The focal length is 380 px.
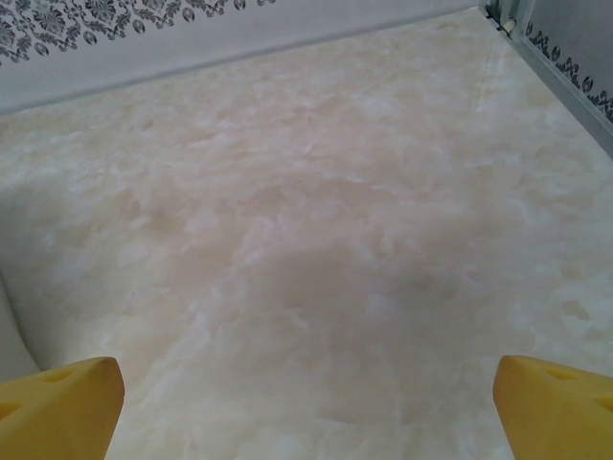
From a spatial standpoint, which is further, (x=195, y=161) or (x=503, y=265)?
(x=195, y=161)

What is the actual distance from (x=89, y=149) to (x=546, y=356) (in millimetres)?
416

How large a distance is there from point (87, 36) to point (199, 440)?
45.3cm

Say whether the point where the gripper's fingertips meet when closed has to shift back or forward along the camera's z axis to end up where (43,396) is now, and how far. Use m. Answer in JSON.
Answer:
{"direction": "back", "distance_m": 0.023}

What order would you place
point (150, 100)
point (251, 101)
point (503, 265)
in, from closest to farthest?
point (503, 265), point (251, 101), point (150, 100)

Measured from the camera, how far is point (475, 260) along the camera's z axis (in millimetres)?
239

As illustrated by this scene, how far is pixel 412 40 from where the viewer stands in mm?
398

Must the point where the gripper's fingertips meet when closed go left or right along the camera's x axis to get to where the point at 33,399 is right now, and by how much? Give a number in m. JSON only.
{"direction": "left", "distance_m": 0.052}

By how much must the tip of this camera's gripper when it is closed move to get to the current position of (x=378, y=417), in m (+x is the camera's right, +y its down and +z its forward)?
(0.037, 0.060, 0.102)

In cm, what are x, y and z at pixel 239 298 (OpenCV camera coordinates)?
(-4.4, 4.3, 25.0)

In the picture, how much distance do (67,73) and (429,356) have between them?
514mm

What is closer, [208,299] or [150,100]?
[208,299]

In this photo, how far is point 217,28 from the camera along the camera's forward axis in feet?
1.448

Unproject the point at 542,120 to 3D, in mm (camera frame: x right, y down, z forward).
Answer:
(190, -92, 301)

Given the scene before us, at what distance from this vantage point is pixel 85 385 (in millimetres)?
79

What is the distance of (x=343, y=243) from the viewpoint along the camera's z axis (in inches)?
10.32

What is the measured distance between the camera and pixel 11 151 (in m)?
0.396

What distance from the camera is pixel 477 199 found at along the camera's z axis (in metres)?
0.266

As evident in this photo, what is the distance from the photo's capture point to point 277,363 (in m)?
0.221

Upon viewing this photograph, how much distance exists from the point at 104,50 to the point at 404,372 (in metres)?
0.480

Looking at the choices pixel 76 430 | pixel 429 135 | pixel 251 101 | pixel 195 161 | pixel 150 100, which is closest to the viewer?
pixel 76 430

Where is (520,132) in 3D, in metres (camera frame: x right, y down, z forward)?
(0.170, -0.080, 0.297)

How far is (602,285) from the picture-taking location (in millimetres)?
217

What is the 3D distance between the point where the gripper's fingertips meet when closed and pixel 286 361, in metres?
0.134

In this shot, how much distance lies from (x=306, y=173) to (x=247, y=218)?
6.1cm

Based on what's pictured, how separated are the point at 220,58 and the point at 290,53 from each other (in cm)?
10.3

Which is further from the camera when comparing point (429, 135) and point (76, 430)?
point (429, 135)
